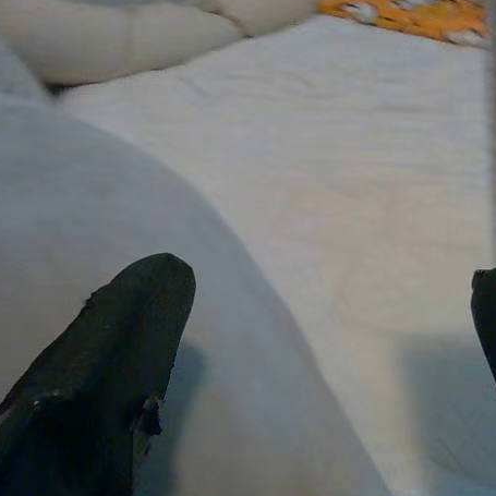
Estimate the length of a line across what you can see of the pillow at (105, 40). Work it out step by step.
Physical size ≈ 15.7 cm
Edge pixels: (100, 81), (111, 6)
Size in pixels = √((111 − 100)² + (81 − 6)²) = 76 px
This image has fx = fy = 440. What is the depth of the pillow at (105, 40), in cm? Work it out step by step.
Distance from the camera = focal length × physical size ÷ size in pixels = 440 × 15.7 ÷ 76 = 90.9 cm
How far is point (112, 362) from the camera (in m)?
0.067
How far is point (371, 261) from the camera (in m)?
0.410
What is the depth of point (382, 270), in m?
0.398
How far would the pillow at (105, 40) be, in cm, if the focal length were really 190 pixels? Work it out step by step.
Distance from the camera = focal length × physical size ÷ size in pixels = 190 × 15.7 ÷ 76 = 39.2 cm
